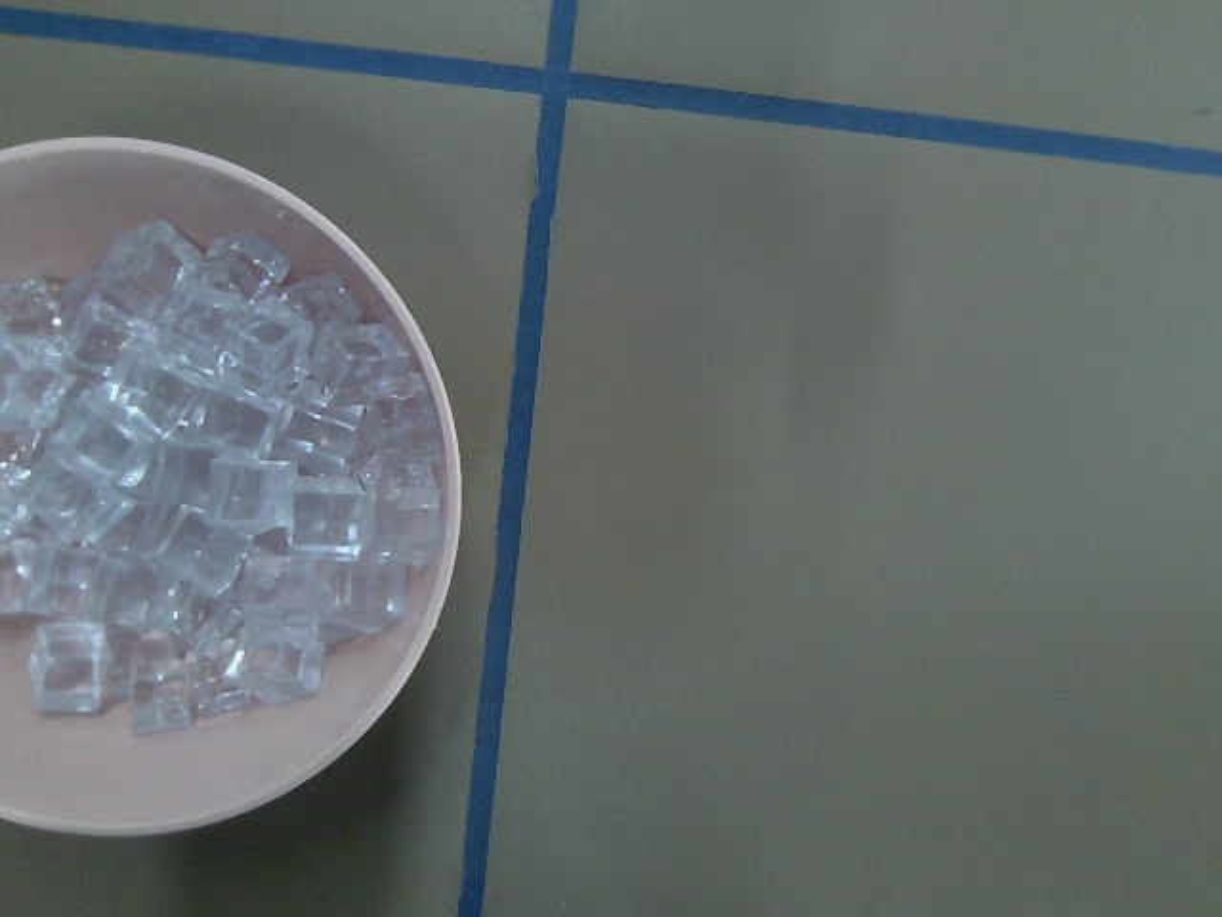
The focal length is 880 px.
Can you tell me if the ice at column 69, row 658 is narrow enough for a gripper that opens to 1 cm?
(1) Yes
(2) No
2
Would the ice need to be nudged right or left to be horizontally centred in the image?
(1) right
(2) left
1
Which way does the bowl at column 79, row 774 need to move, left or right, to be horizontally centred in the photo?
(1) right
(2) left
1
